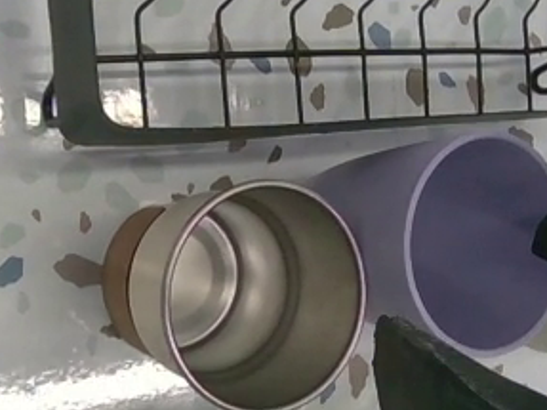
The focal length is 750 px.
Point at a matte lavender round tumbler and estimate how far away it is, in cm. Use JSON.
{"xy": [443, 214], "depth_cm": 29.9}
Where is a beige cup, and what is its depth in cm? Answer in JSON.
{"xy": [235, 285], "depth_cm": 31.1}
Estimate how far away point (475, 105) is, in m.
0.394
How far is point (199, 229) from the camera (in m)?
0.315
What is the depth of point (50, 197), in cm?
29.8
